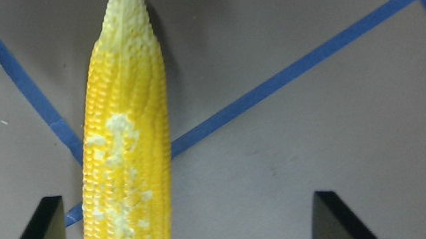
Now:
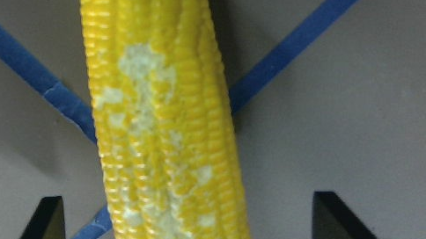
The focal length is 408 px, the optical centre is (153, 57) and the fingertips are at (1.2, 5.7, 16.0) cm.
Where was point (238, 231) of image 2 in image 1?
[162, 233]
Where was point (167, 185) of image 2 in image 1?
[123, 199]
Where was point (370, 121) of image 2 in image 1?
[263, 176]
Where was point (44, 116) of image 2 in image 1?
[47, 139]
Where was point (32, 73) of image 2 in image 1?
[45, 111]
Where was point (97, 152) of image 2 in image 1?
[81, 170]
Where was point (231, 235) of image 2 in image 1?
[158, 234]
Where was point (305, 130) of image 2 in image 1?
[220, 174]
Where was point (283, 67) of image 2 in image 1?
[211, 132]
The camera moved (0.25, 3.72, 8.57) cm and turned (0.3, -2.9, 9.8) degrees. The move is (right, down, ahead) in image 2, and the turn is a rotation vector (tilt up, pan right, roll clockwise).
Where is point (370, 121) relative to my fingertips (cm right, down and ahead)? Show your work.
In image 1: (263, 176)
Lens distortion: small
Without the rotation = (263, 176) rotated by (-0.3, 2.9, -9.8) degrees = (305, 158)
Shift in x = 305 - 370 = -65 px
Pixels from centre = 305 - 153 = 152 px
Depth = (focal length · move right - pixels from centre · move ahead) / shift = (408 · 0.25 - 152 · 8.57) / (-65) = (102 - 1302.64) / (-65) = -1200.64 / (-65) = 18.5 cm
Right of the camera = (x - centre x) · depth / focal length = (370 - 153) · 18.5 / 408 = 9.8 cm
Down from the camera = (y - centre y) · depth / focal length = (121 - 57) · 18.5 / 408 = 2.9 cm
Offset = (right, down, depth) - fingertips = (9.8, 2.9, 18.5) - (1.2, 5.7, 16.0) = (8.6, -2.8, 2.5) cm
Between the fingers? no
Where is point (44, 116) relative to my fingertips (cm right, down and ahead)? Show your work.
In image 1: (47, 139)
Lens distortion: small
Without the rotation = (47, 139) rotated by (-0.3, 2.9, -9.8) degrees = (84, 155)
Shift in x = 84 - 44 = 40 px
Pixels from centre = 84 - 153 = -69 px
Depth = (focal length · move right - pixels from centre · move ahead) / shift = (408 · 0.25 - (-69) · 8.57) / 40 = (102 - (-591.33)) / 40 = 693.33 / 40 = 17.3 cm
Right of the camera = (x - centre x) · depth / focal length = (44 - 153) · 17.3 / 408 = -4.6 cm
Down from the camera = (y - centre y) · depth / focal length = (116 - 57) · 17.3 / 408 = 2.5 cm
Offset = (right, down, depth) - fingertips = (-4.6, 2.5, 17.3) - (1.2, 5.7, 16.0) = (-5.8, -3.2, 1.3) cm
Between the fingers? no
